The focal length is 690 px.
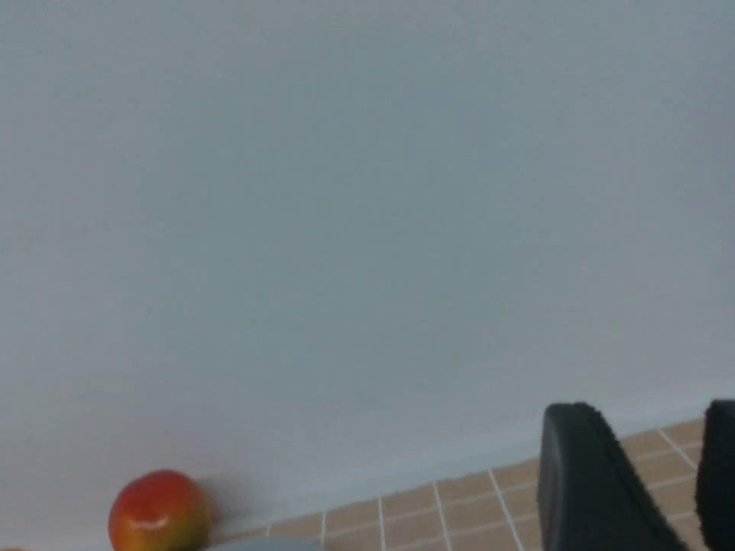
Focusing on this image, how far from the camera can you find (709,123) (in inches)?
21.41

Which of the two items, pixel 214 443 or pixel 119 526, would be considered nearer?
pixel 119 526

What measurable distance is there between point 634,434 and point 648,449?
27mm

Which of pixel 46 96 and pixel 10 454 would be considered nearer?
pixel 46 96

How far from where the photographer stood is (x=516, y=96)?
536 mm

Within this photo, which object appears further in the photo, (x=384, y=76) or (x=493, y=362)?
(x=493, y=362)

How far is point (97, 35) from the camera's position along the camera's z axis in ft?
1.707

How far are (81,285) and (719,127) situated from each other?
1.717 feet

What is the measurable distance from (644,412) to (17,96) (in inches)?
22.31

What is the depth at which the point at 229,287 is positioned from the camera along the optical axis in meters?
0.572

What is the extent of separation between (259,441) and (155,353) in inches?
4.61

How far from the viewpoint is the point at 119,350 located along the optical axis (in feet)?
1.915

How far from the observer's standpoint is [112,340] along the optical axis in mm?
582

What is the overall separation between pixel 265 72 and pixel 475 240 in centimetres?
21.0

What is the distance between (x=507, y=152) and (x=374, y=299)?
159mm

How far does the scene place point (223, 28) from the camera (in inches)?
20.42

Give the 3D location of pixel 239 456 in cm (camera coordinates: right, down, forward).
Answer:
(-11.2, 15.9, 60.6)

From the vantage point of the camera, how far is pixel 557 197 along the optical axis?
55.6cm

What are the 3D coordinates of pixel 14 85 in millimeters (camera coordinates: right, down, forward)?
(-267, -144, 530)

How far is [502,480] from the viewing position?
562 mm

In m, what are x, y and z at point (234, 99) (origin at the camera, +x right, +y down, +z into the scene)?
(-0.101, -0.134, 0.534)
